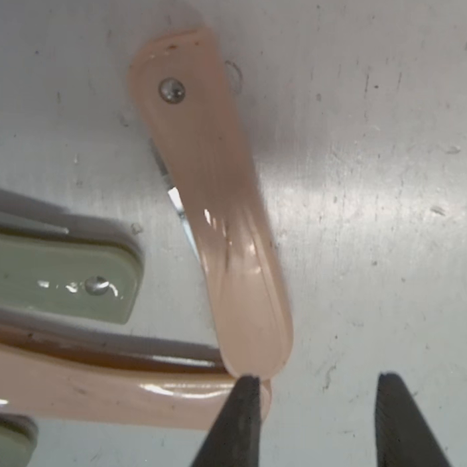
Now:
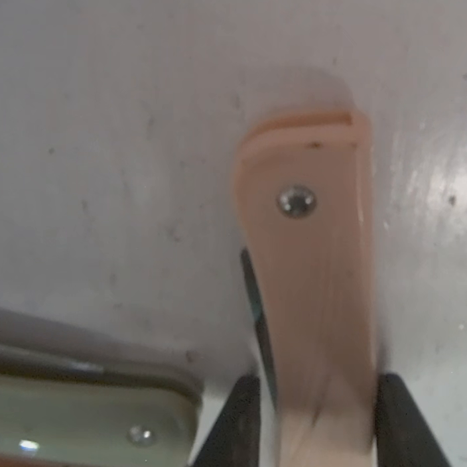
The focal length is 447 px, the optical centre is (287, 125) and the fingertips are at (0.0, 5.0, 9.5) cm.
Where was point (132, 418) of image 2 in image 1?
[91, 269]
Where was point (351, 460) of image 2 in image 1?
[259, 286]
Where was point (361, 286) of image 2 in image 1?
[232, 148]
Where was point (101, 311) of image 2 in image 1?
[66, 188]
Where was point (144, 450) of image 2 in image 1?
[100, 305]
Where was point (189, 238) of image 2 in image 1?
[134, 124]
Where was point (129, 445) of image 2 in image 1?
[89, 300]
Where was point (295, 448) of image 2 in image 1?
[220, 285]
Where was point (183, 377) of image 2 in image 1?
[129, 244]
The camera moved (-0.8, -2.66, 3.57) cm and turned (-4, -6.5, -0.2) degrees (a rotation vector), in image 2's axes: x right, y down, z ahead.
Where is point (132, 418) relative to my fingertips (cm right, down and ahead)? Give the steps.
Same point in image 1: (91, 269)
Lens distortion: small
With the camera's turn undone = (91, 269) rotated by (4, 6.5, 0.2) degrees = (152, 230)
Disparity in y = 230 − 418 = -188 px
Pixels from centre = 230 − 125 = 105 px
Depth = (focal length × move down − pixels from centre × move ahead) ÷ disparity = (447 × (-2.66) − 105 × 3.57) ÷ (-188) = (-1189.02 − 374.85) ÷ (-188) = -1563.87 ÷ (-188) = 8.3 cm
Right of the camera ≈ -2.9 cm
Down from the camera ≈ 5.1 cm
Offset = (right, down, depth) − fingertips = (-2.9, 5.1, 8.3) − (0.0, 5.0, 9.5) = (-2.9, 0.1, -1.2) cm
Between the fingers? maybe
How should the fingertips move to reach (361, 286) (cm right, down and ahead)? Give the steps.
Same point in image 1: (232, 148)
Lens distortion: small
With the camera's turn undone = (232, 148) rotated by (4, 6.5, 0.2) degrees = (283, 117)
Disparity in y = 117 − 286 = -169 px
Pixels from centre = 117 − 125 = -8 px
Depth = (focal length × move down − pixels from centre × move ahead) ÷ disparity = (447 × (-2.66) − (-8) × 3.57) ÷ (-169) = (-1189.02 − (-28.56)) ÷ (-169) = -1160.46 ÷ (-169) = 6.9 cm
Right of the camera ≈ 1.1 cm
Down from the camera ≈ 2.3 cm
Offset = (right, down, depth) − fingertips = (1.1, 2.3, 6.9) − (0.0, 5.0, 9.5) = (1.1, -2.7, -2.6) cm
Between the fingers? no
